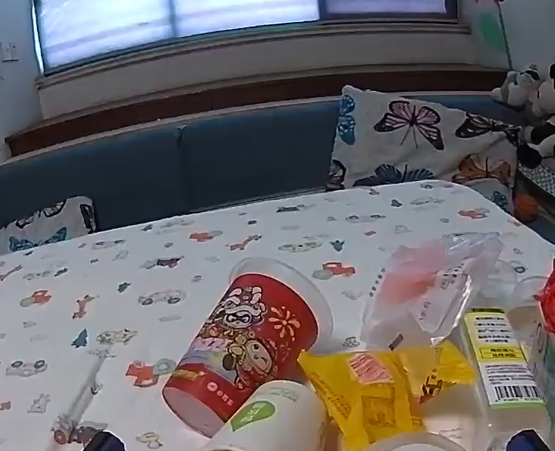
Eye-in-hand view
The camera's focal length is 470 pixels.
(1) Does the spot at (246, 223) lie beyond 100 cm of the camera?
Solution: no
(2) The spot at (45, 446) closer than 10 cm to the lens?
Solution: no
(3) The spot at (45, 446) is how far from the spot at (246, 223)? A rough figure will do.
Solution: approximately 43 cm
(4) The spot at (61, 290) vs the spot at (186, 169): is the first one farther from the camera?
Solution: no
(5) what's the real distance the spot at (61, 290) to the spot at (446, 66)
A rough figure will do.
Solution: approximately 189 cm
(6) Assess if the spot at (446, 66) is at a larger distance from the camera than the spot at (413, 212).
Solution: yes
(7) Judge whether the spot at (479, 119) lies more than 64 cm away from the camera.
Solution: yes
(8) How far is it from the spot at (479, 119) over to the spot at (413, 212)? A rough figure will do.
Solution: approximately 94 cm
